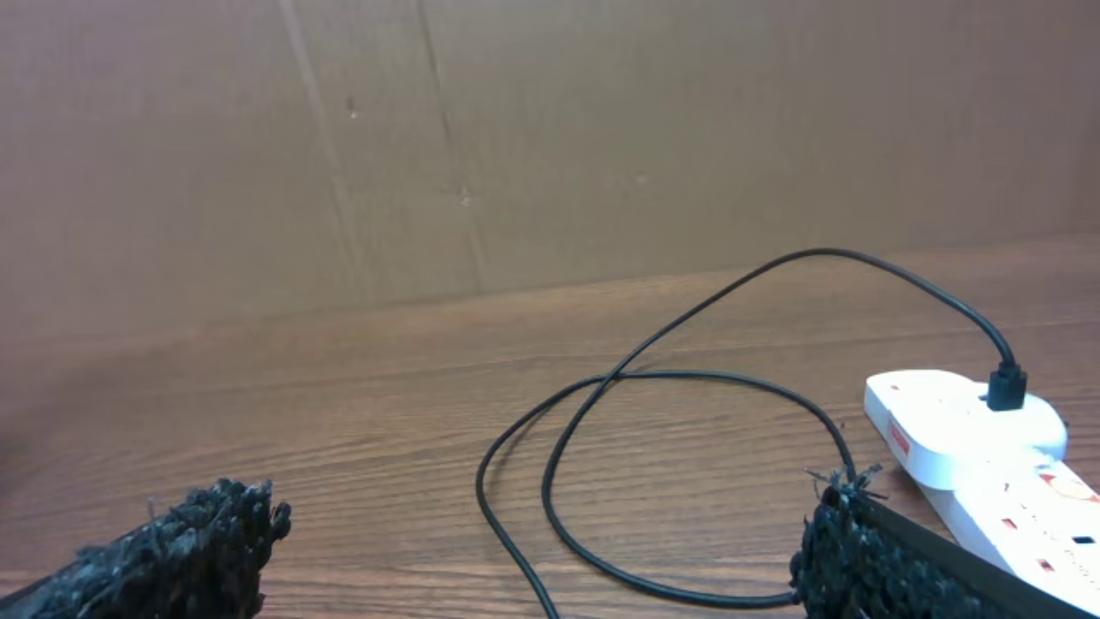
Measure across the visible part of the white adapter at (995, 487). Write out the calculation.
Actual size ≈ 6.6 cm
Edges: (947, 523), (1066, 436)
Apparent size = sqrt((1066 - 947)^2 + (523 - 436)^2) = 147 px
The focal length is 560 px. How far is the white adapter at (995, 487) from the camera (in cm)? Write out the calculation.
Depth = focal length * actual size / apparent size = 560 * 6.6 / 147 = 25.1 cm
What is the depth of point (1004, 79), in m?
0.506
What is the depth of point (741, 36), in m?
0.516
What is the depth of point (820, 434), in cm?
35.7
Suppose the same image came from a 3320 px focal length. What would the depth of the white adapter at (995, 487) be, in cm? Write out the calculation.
Depth = focal length * actual size / apparent size = 3320 * 6.6 / 147 = 149.1 cm
